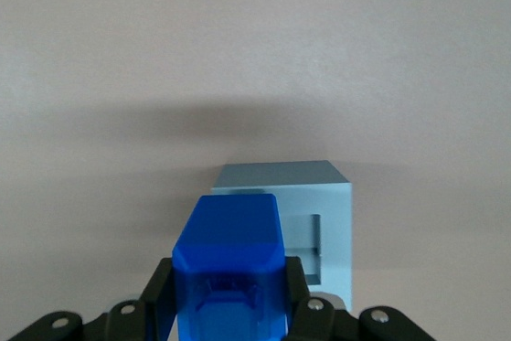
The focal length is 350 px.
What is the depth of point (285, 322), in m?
0.14
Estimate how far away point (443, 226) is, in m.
0.31
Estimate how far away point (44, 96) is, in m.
0.30
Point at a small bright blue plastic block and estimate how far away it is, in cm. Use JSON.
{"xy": [228, 253], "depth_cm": 14.0}
